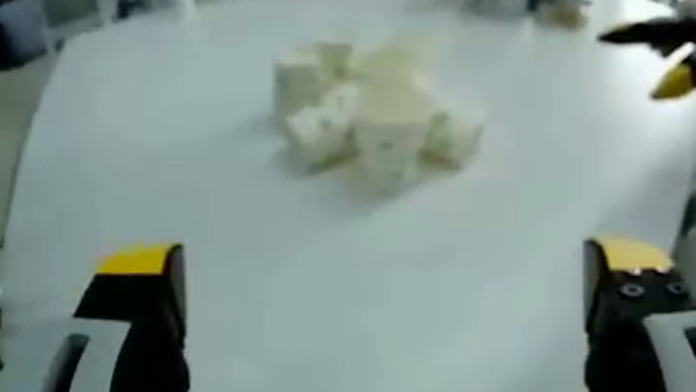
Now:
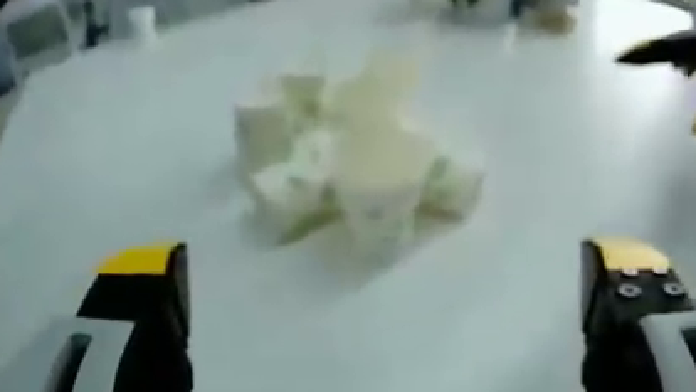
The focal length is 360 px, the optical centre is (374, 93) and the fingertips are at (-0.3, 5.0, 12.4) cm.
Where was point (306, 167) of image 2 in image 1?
[334, 112]
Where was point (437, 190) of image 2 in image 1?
[439, 140]
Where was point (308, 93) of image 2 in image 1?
[338, 59]
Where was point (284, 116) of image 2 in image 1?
[317, 76]
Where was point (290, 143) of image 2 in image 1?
[320, 98]
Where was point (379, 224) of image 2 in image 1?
[388, 154]
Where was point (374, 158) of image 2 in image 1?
[389, 103]
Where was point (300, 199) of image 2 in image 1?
[327, 139]
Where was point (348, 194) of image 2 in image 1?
[366, 131]
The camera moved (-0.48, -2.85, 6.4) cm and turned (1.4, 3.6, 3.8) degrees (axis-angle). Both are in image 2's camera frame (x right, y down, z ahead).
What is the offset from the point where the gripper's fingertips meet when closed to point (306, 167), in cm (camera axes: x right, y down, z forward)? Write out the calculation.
Same point in image 1: (334, 112)
Lens distortion: small
Corrected for the turn = (334, 112) rotated by (-1.4, -3.6, -3.8) degrees = (312, 124)
Shift in y = 124 - 167 = -43 px
Pixels from centre = 124 - 93 = 31 px
Depth = (focal length × move down - pixels from centre × move ahead) / shift = (360 × (-2.85) - 31 × 6.4) / (-43) = (-1026 - 198.4) / (-43) = -1224.4 / (-43) = 28.5 cm
Right of the camera ≈ -5.5 cm
Down from the camera ≈ 6.0 cm
From the fingertips = (right, down, depth) - fingertips = (-5.5, 6.0, 28.5) - (-0.3, 5.0, 12.4) = (-5.2, 1.0, 16.1) cm
Is that point where the fingertips would close? no
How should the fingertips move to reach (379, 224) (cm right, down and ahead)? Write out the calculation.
Same point in image 1: (388, 154)
Lens distortion: too large to triangulate
Depth by eye ≈ 23.2 cm
Right of the camera ≈ 0.3 cm
Down from the camera ≈ 8.9 cm
From the fingertips = (right, down, depth) - fingertips = (0.3, 8.9, 23.2) - (-0.3, 5.0, 12.4) = (0.6, 3.9, 10.8) cm
Is that point where the fingertips would close? no
